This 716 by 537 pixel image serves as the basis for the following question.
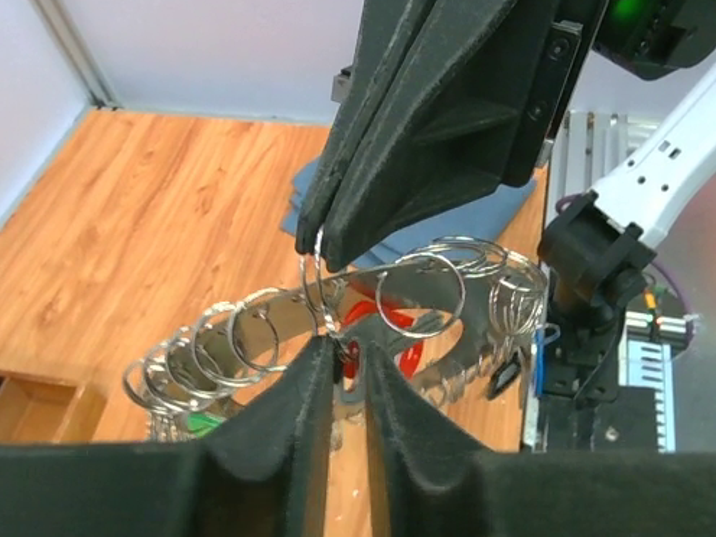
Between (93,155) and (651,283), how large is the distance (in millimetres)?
765

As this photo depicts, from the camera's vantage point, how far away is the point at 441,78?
0.438 feet

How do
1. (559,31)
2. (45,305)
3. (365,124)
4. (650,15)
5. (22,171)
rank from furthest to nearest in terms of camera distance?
(22,171)
(45,305)
(650,15)
(559,31)
(365,124)

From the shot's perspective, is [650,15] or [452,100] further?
[650,15]

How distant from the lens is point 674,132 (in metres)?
0.444

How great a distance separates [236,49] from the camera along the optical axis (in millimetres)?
814

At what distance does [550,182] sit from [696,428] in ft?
1.060

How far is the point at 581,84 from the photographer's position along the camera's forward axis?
74.2 centimetres

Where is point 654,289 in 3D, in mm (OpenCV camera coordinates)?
(307, 22, 584)

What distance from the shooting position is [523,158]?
18.1 cm

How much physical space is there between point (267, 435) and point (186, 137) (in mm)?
814

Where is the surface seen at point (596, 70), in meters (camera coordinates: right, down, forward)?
(0.303, -0.252, 0.722)

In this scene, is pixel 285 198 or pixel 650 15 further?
pixel 285 198

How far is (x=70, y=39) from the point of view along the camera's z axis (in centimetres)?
85.4

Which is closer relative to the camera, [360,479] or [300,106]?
[360,479]

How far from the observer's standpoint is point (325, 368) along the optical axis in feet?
0.407

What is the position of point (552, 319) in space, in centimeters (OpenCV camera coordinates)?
(19.5, 5.2, 56.9)

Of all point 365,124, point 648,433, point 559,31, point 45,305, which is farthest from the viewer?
point 45,305

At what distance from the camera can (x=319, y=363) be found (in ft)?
0.405

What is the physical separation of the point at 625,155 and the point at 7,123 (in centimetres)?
83.6

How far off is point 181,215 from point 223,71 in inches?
10.07

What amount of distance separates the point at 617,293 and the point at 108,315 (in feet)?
1.781

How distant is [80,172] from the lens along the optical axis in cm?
81.4
